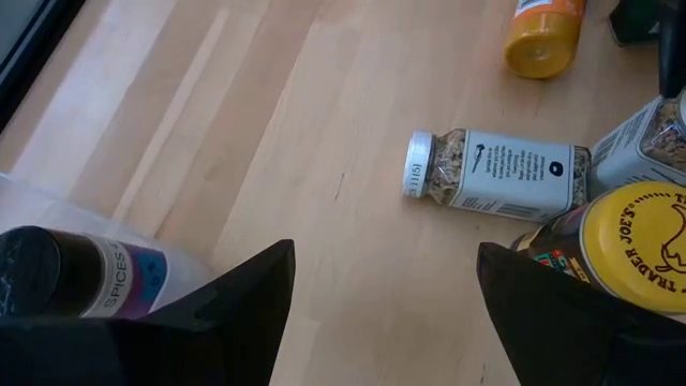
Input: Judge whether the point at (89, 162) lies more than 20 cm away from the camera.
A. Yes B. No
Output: A.
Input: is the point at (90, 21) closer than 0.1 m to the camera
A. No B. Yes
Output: A.
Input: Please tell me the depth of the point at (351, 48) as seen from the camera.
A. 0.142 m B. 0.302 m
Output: B.
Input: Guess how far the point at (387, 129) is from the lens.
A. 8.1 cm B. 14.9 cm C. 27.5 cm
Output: C.
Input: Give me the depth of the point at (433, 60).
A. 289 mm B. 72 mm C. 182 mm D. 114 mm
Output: A.
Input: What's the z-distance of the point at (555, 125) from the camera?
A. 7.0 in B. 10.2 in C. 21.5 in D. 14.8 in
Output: B.
